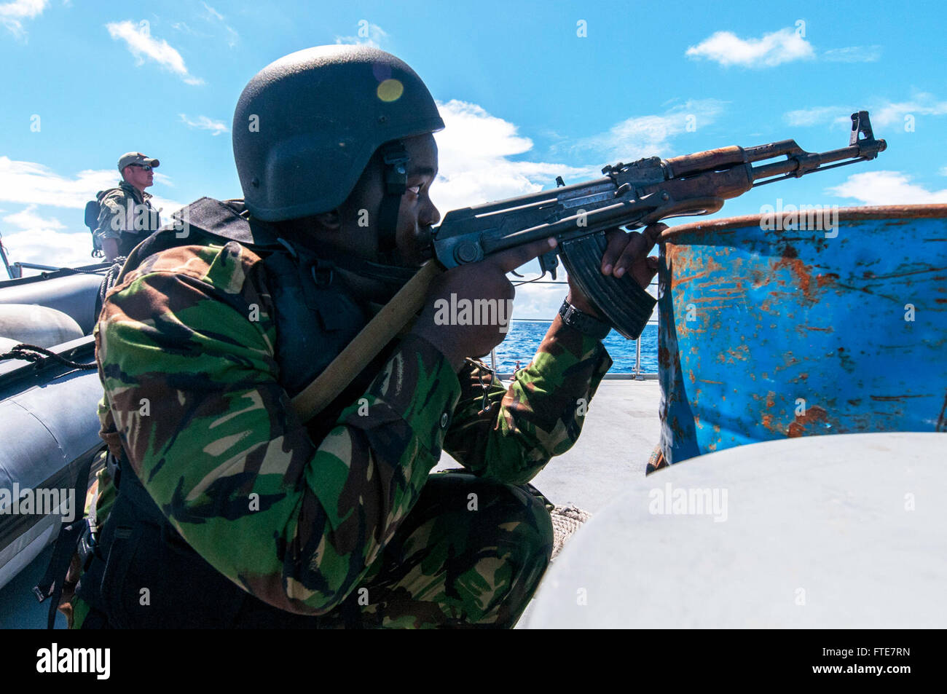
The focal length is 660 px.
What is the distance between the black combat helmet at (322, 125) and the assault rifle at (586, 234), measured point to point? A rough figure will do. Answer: Approx. 0.38m.
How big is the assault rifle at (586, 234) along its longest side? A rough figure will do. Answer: Approx. 0.89m.
